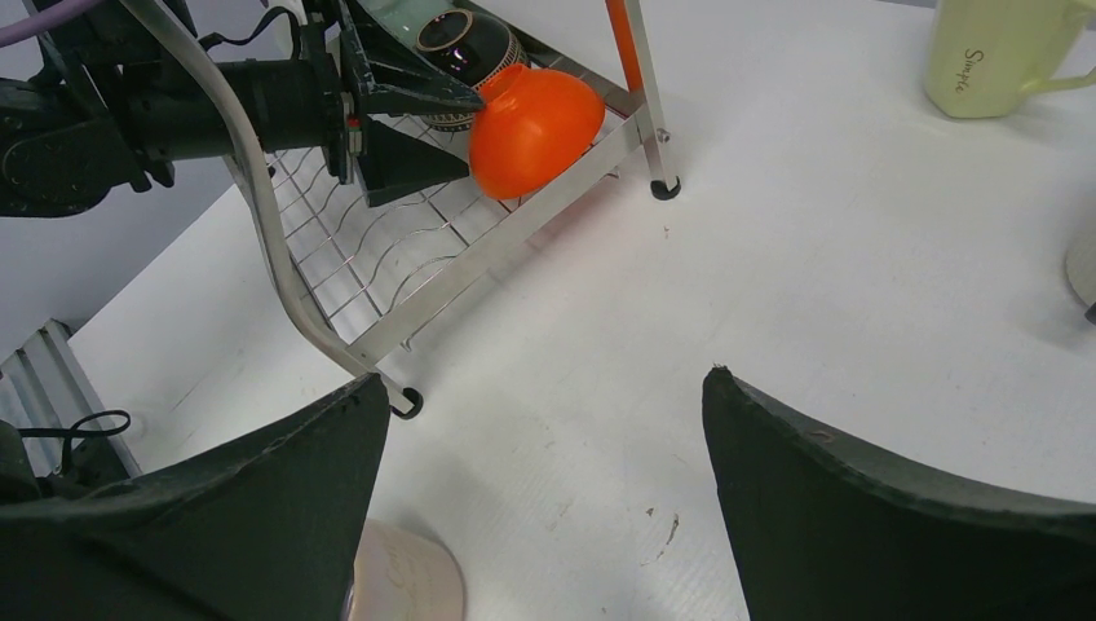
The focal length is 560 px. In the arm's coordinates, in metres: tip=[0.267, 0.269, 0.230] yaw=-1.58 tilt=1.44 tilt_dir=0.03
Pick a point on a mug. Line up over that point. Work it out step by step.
Mug: at (1002, 39)
Going straight down, the gripper lands at: (661, 532)
Offset right in the image ≈ 0.243 m
Offset up in the image ≈ 0.251 m
Image right, in the arm's axes = (cos(yaw), sin(yaw)) = (cos(-1.58), sin(-1.58)) = (-0.009, -1.000)
Image up, in the arm's axes = (-sin(yaw), cos(yaw)) = (1.000, -0.009)
Move = offset right * image right + offset up * image up = 0.243 * (-0.009, -1.000) + 0.251 * (1.000, -0.009) = (0.249, -0.245) m
Target = tip + move = (0.267, 0.269) + (0.249, -0.245) = (0.516, 0.024) m
Distance to move = sqrt(0.249^2 + (-0.245)^2) = 0.349 m
Lined up before the move (within 0.02 m)? 0.349 >= 0.02, so no
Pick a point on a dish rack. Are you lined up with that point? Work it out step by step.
Dish rack: at (389, 259)
Going straight down, the gripper lands at: (661, 532)
Offset right in the image ≈ -0.183 m
Offset up in the image ≈ 0.205 m
Image right, in the arm's axes = (cos(yaw), sin(yaw)) = (cos(-1.58), sin(-1.58)) = (-0.009, -1.000)
Image up, in the arm's axes = (-sin(yaw), cos(yaw)) = (1.000, -0.009)
Move = offset right * image right + offset up * image up = -0.183 * (-0.009, -1.000) + 0.205 * (1.000, -0.009) = (0.207, 0.181) m
Target = tip + move = (0.267, 0.269) + (0.207, 0.181) = (0.474, 0.450) m
Distance to move = sqrt(0.207^2 + 0.181^2) = 0.275 m
Lined up (within 0.02 m)? 0.275 >= 0.02, so no
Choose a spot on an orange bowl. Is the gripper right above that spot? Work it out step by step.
Orange bowl: at (538, 122)
Going straight down, the gripper lands at: (661, 532)
Offset right in the image ≈ -0.039 m
Offset up in the image ≈ 0.240 m
Image right, in the arm's axes = (cos(yaw), sin(yaw)) = (cos(-1.58), sin(-1.58)) = (-0.009, -1.000)
Image up, in the arm's axes = (-sin(yaw), cos(yaw)) = (1.000, -0.009)
Move = offset right * image right + offset up * image up = -0.039 * (-0.009, -1.000) + 0.240 * (1.000, -0.009) = (0.240, 0.037) m
Target = tip + move = (0.267, 0.269) + (0.240, 0.037) = (0.507, 0.306) m
Distance to move = sqrt(0.240^2 + 0.037^2) = 0.243 m
Lined up (within 0.02 m)? 0.243 >= 0.02, so no
